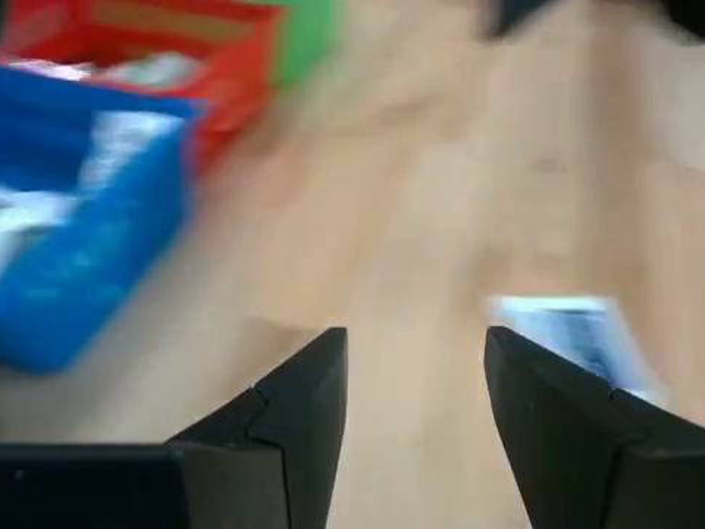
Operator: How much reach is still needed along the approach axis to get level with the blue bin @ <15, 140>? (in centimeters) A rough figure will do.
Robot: 14 centimeters
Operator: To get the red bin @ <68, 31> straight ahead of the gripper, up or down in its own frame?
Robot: up
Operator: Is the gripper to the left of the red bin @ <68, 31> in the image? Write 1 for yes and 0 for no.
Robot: 0
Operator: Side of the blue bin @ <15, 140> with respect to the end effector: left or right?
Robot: left
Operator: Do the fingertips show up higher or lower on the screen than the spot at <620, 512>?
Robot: higher
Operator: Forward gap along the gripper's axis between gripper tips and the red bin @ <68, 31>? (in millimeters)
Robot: 229 millimeters
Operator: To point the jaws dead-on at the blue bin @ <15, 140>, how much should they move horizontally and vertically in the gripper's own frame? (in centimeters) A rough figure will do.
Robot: left: 19 centimeters, up: 4 centimeters
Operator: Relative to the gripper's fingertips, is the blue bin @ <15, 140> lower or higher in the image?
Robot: higher
